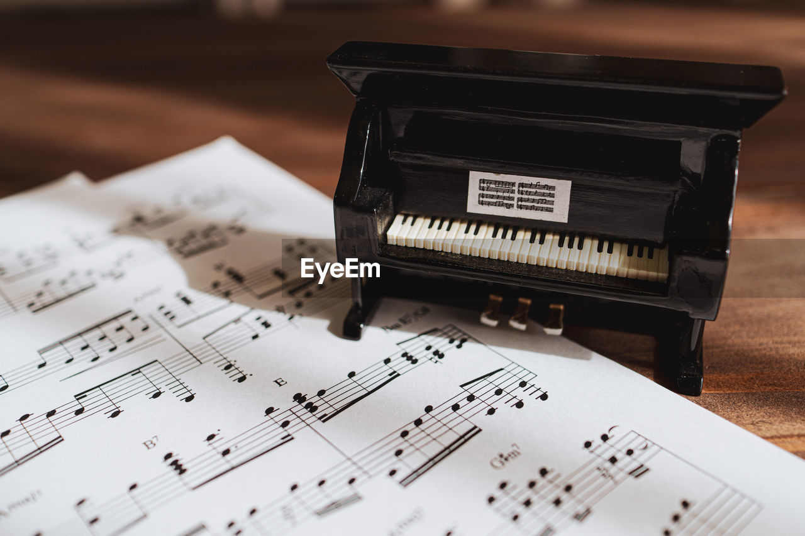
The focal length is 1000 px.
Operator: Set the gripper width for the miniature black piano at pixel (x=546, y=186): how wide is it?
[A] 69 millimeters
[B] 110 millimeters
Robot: A
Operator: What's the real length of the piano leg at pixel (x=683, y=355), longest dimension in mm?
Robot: 14 millimeters
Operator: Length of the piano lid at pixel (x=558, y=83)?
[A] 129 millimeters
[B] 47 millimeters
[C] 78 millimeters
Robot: C
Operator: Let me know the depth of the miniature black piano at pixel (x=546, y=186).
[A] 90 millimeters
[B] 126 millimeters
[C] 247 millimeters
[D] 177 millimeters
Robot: D
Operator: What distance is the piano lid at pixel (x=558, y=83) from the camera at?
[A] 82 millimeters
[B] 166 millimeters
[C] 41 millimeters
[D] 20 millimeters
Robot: B
